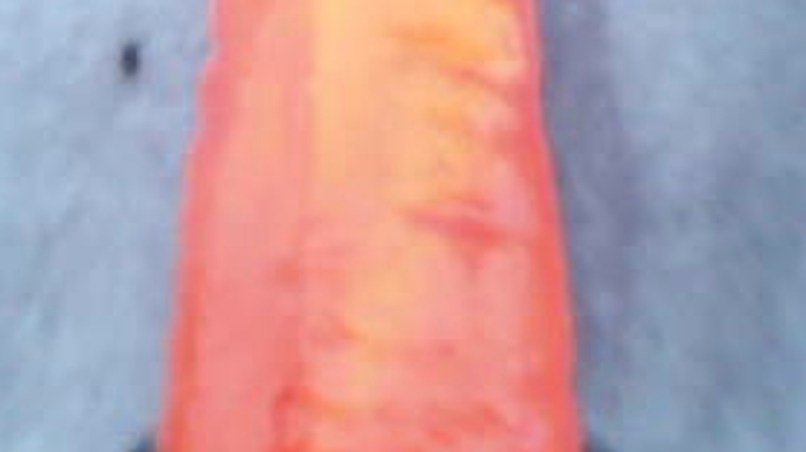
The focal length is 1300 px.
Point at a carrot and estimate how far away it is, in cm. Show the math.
Pixel: (366, 285)
Edge pixels: (183, 215), (562, 240)
Size in pixels = √((562 − 183)² + (240 − 215)²) = 380 px
Actual size ≈ 3.1 cm
Depth = focal length × actual size / size in pixels = 1300 × 3.1 / 380 = 10.6 cm
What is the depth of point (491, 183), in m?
0.103
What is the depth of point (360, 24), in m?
0.105
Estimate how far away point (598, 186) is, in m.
0.143
